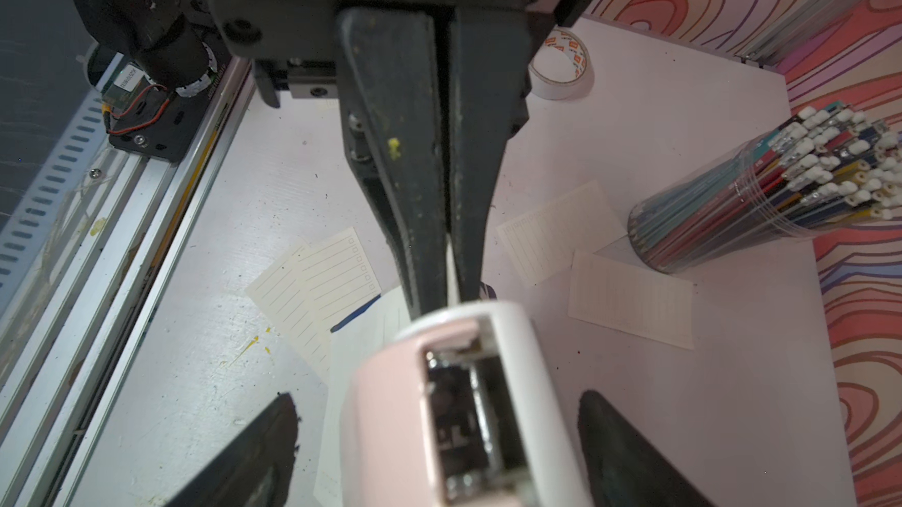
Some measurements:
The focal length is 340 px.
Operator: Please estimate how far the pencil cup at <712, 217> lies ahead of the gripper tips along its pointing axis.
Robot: 214 mm.
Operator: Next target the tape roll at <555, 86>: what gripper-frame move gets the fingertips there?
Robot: Right: 139 mm, up: 30 mm and forward: 391 mm.
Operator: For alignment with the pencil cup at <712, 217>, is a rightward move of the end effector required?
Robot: Yep.
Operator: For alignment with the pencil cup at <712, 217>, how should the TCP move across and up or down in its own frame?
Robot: Right: 241 mm and down: 51 mm.
